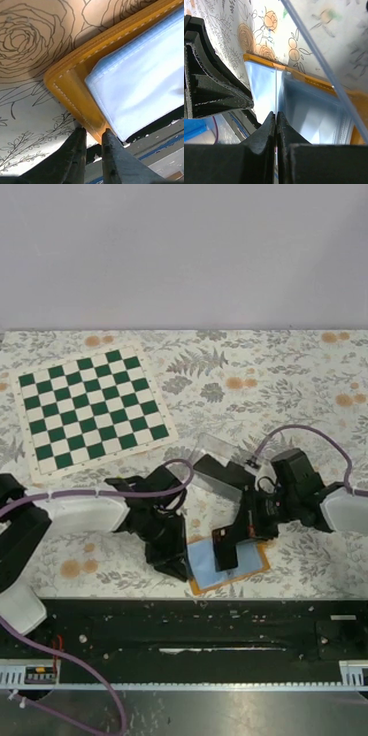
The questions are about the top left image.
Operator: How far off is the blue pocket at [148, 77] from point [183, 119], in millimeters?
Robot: about 146 mm
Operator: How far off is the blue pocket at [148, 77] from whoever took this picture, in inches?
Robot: about 4.6 in
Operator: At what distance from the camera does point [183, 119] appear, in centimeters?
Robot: about 24.5 cm
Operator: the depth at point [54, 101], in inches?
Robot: about 4.4 in
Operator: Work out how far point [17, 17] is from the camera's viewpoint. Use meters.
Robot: about 0.071 m
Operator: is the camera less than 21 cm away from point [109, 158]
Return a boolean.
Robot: true
